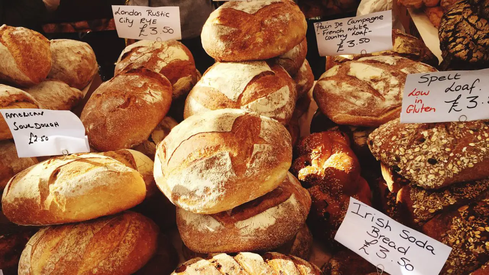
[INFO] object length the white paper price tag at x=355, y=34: 16 centimeters
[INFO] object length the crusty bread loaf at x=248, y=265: 22 centimeters
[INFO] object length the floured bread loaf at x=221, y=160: 22 centimeters
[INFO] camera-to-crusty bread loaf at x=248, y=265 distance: 70 centimeters
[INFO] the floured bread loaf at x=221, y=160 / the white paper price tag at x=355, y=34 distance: 48 centimeters
